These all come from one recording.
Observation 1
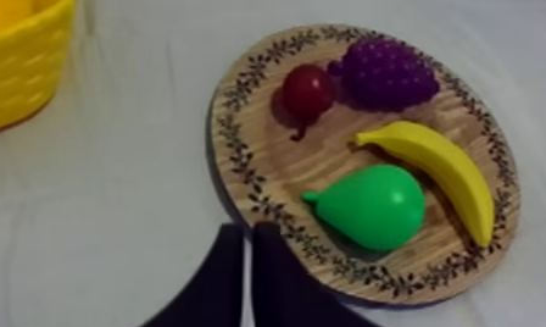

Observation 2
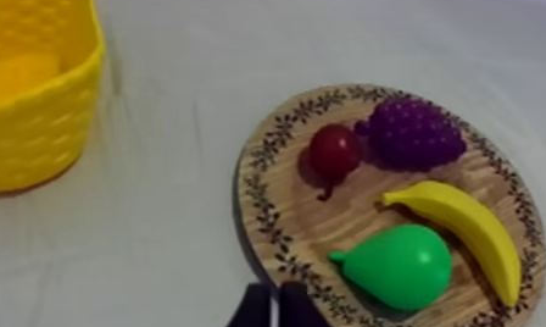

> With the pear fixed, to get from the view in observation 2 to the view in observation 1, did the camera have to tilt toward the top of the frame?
No
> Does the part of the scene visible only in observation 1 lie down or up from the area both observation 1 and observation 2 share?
Down
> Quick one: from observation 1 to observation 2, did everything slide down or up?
Down
